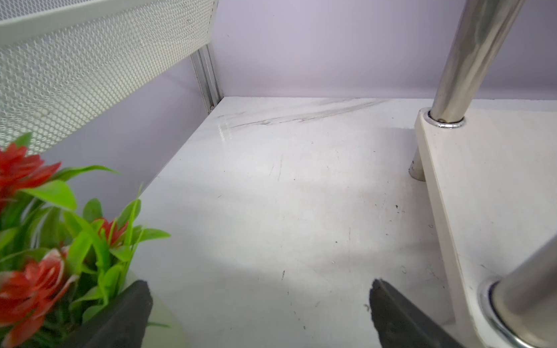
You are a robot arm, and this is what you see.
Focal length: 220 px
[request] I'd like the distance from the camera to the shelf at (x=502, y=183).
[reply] Estimated at 15.8 centimetres.
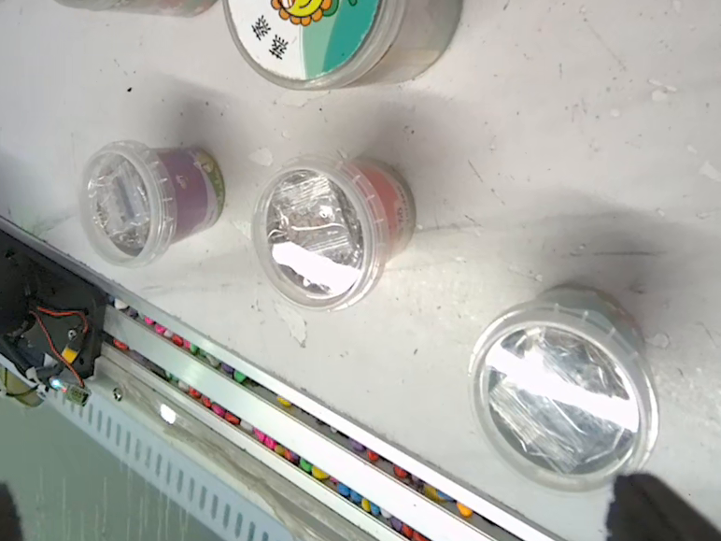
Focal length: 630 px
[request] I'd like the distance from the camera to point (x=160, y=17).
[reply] Estimated at 39.1 centimetres.
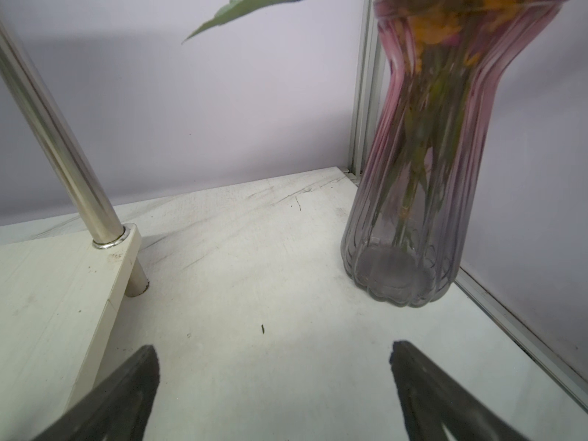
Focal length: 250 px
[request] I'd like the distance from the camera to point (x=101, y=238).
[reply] Estimated at 20.3 centimetres.
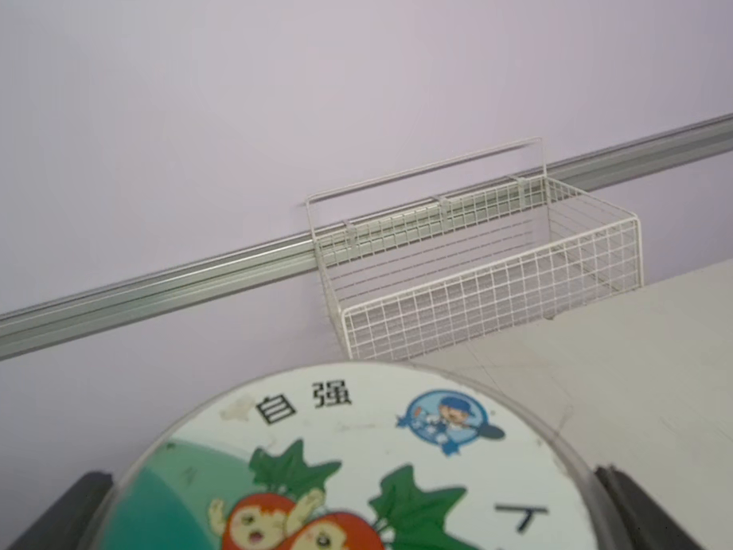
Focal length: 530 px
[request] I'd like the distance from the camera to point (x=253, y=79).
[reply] Estimated at 49.2 centimetres.
